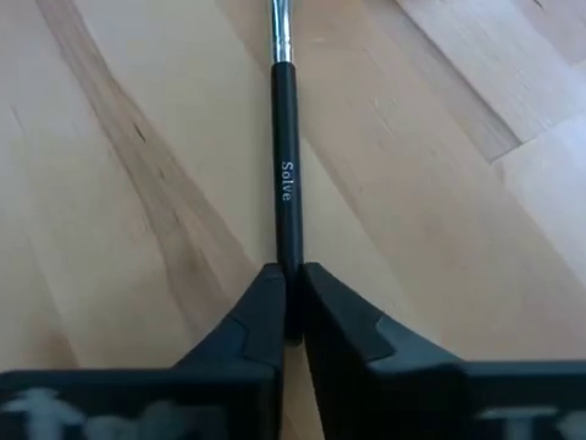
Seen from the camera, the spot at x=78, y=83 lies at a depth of 122 millimetres.
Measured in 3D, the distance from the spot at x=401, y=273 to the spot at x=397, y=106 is 51 millimetres.
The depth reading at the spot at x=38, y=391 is 32 millimetres.
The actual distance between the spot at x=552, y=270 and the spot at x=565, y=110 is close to 50 millimetres.
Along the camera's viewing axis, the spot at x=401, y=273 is 113 millimetres out.
